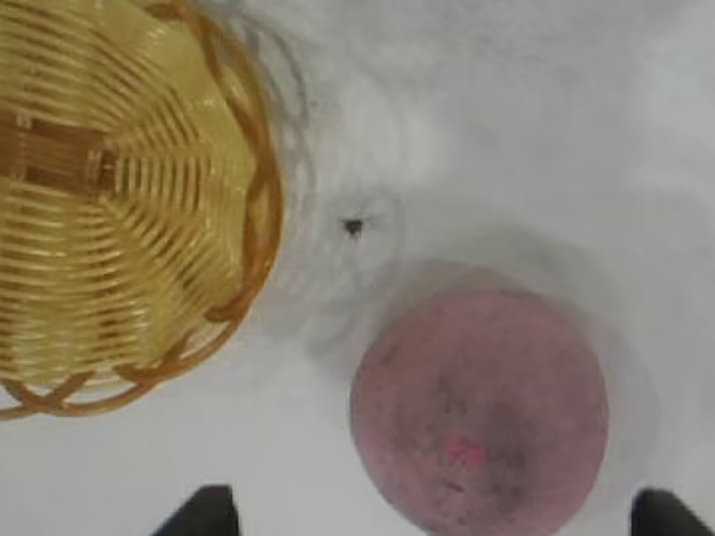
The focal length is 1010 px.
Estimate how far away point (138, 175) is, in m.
0.262
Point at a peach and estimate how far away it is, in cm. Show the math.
Location: (479, 417)
Endpoints: (350, 419), (608, 419)
Span in the image = 608 - 350 = 258 px
Actual span: about 6.3 cm
Depth = focal length * actual span / span in the image = 1010 * 6.3 / 258 = 24.7 cm
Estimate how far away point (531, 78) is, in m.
0.264
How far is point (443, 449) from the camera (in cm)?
22.7
